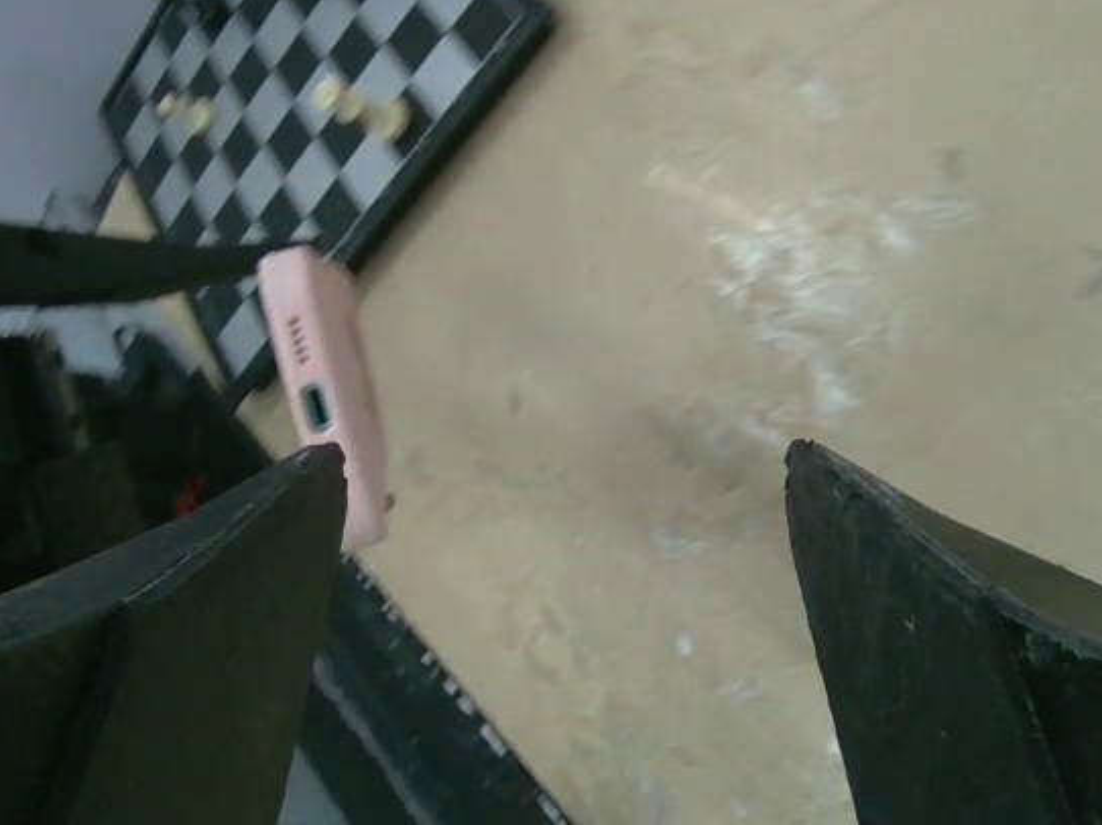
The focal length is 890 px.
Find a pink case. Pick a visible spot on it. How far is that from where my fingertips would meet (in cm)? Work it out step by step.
Where the fingertips would meet: pixel (556, 506), depth ≈ 14.8 cm
Pink case: pixel (320, 362), depth ≈ 20.1 cm
Forward = object depth − fingertip depth = 20.1 − 14.8 = 5.3 cm
Right of the fingertips ≈ -5.4 cm
Down from the fingertips ≈ -2.3 cm
Distance = √(forward² + right² + down²) = √(5.3² + (-5.4)² + (-2.3)²) = 7.9 cm
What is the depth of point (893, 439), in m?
0.36
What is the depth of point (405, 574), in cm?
49.7
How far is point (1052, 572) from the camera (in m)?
0.09
